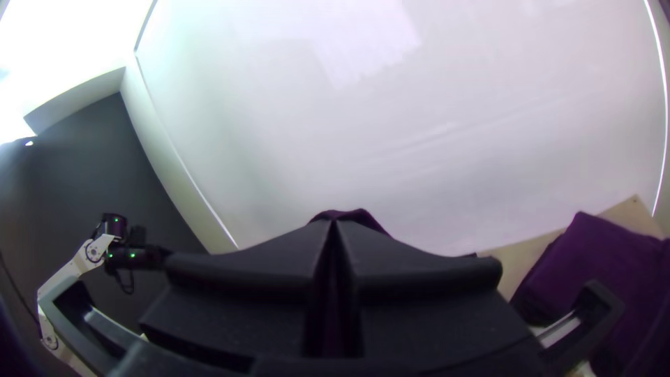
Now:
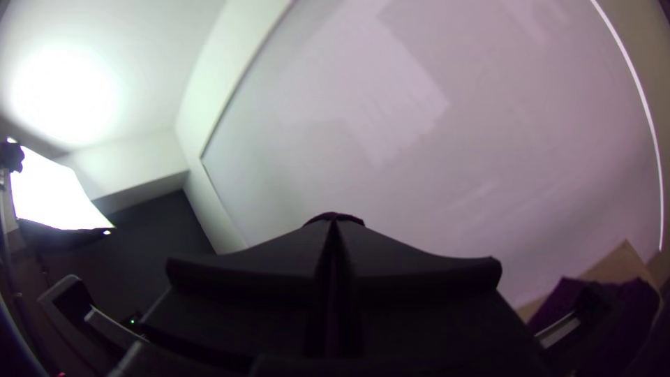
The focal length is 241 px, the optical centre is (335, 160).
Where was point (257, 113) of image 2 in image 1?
out of view
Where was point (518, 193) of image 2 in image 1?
[514, 86]
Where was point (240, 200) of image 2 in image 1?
[165, 89]
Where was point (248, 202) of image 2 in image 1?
[171, 89]
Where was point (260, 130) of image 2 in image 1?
out of view
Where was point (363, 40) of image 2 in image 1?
out of view
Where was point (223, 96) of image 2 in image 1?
out of view
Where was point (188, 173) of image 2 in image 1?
[123, 69]
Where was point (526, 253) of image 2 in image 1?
[514, 177]
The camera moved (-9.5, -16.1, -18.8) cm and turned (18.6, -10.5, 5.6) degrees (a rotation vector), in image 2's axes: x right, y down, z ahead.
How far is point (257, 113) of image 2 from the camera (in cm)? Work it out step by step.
Same point in image 1: out of view, so can't triangulate
Depth by eye ≈ 97.1 cm
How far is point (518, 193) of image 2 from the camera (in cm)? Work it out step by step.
Same point in image 1: (514, 86)
Lens distortion: too large to triangulate
Depth by eye ≈ 51.7 cm
